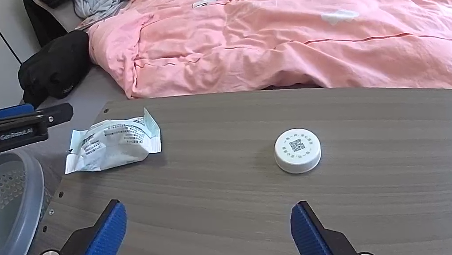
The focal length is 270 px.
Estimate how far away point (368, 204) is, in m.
0.174
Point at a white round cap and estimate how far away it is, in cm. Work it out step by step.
Pixel: (298, 149)
Endpoints: (274, 151), (321, 151)
Span in the image = 321 - 274 = 47 px
Physical span: about 3.8 cm
Distance = focal length * physical span / span in the image = 270 * 3.8 / 47 = 21.8 cm
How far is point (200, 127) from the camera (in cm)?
28.0
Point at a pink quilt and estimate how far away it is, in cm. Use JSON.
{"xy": [328, 1], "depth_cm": 52.8}
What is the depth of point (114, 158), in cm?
27.2
